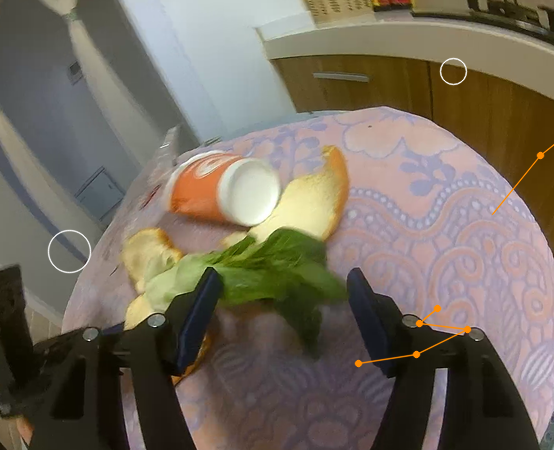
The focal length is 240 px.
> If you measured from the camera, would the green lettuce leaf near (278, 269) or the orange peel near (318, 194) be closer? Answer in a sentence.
That would be the green lettuce leaf.
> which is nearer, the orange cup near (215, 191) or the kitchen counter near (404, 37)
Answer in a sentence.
The closer one is the orange cup.
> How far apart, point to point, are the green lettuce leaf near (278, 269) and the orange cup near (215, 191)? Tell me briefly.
Estimated: 0.090 m.
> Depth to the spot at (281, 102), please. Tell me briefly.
Depth: 0.574 m.
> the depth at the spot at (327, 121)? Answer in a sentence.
The depth is 0.276 m.
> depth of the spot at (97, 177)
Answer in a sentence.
It's about 1.552 m away.
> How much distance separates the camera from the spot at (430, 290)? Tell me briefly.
Somewhere near 0.120 m.
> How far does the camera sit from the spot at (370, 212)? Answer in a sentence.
It's 0.174 m away.
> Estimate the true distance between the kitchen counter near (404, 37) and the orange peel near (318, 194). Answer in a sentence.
It comes to 0.250 m.
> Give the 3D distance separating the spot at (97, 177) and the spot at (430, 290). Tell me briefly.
Best guess: 2.155 m.
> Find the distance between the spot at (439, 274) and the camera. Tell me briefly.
Estimated at 0.123 m.
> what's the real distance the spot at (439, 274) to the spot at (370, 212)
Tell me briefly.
Estimated: 0.071 m.
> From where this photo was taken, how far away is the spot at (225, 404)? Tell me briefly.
Depth: 0.123 m.
